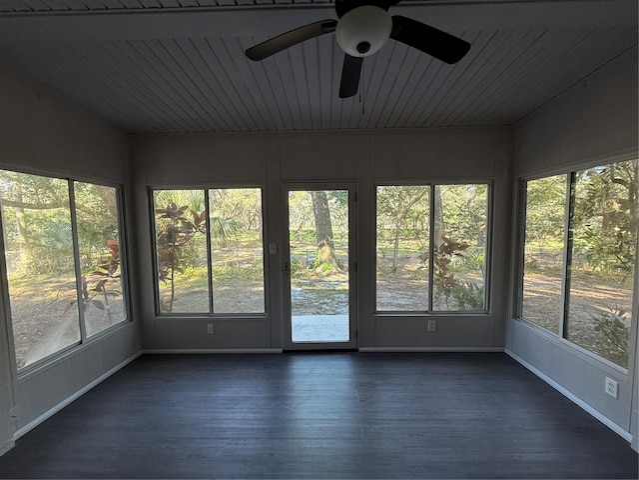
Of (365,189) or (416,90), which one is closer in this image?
(416,90)

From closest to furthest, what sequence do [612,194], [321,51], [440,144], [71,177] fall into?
1. [321,51]
2. [612,194]
3. [71,177]
4. [440,144]

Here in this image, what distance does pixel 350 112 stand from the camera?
9.84ft

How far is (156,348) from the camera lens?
147 inches

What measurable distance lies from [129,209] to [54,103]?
129cm

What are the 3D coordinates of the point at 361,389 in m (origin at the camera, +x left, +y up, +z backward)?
(-0.40, -1.42, -2.83)

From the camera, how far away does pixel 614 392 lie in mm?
2238

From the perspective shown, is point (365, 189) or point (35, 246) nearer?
point (35, 246)

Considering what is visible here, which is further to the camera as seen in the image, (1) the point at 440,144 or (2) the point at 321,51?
(1) the point at 440,144

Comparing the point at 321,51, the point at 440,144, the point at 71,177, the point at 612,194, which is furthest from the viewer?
the point at 440,144

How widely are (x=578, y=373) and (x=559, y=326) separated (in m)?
0.42

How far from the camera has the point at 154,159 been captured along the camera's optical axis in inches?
141

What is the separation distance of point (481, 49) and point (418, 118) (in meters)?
1.25

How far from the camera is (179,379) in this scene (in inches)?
121

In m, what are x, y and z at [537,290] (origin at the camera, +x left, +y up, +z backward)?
(-2.31, -0.53, -3.15)

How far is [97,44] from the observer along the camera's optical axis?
73.4 inches

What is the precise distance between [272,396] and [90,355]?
188 cm

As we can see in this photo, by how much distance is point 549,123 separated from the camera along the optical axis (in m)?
2.90

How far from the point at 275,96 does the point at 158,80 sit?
35.9 inches

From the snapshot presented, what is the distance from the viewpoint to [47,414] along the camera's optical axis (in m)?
2.47

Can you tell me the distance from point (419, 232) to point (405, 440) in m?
2.22

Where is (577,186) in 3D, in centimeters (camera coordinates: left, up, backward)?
(-230, 48, -265)

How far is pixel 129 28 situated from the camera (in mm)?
1646
